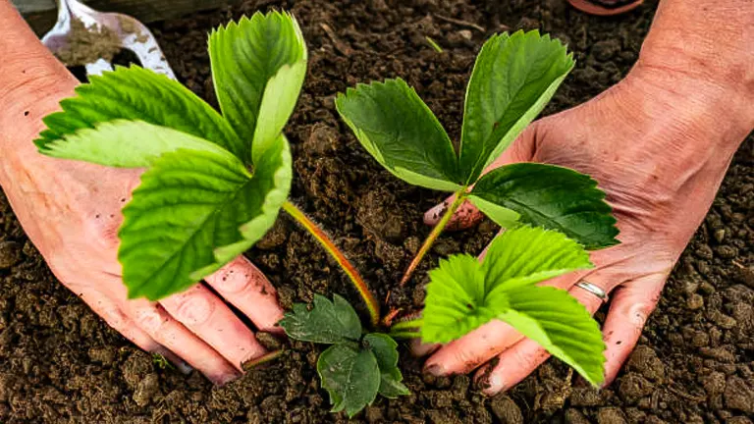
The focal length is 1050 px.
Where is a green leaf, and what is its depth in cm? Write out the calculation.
Pixel: (136, 107)
Endpoints: (48, 115), (229, 125)
Apparent span = sqrt((229 - 48)**2 + (125 - 115)**2) = 181 px
Actual span ~ 7.6 cm
Distance = focal length * actual span / apparent span = 1050 * 7.6 / 181 = 44.1 cm
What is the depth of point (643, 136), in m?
0.563
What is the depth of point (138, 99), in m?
0.438
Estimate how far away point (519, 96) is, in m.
0.494
